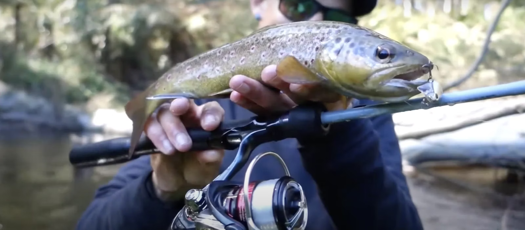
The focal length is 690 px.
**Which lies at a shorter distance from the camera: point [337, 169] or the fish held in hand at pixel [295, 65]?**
The fish held in hand at pixel [295, 65] is closer to the camera.

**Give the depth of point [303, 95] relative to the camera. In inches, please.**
24.8 in, roughly.

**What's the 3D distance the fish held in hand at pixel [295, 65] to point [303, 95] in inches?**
Around 1.5 in, point to point.

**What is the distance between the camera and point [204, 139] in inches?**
Around 27.3 in.

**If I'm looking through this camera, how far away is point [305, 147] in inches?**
Its depth is about 26.6 in.

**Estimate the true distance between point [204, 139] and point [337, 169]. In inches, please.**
Just about 5.4 in.

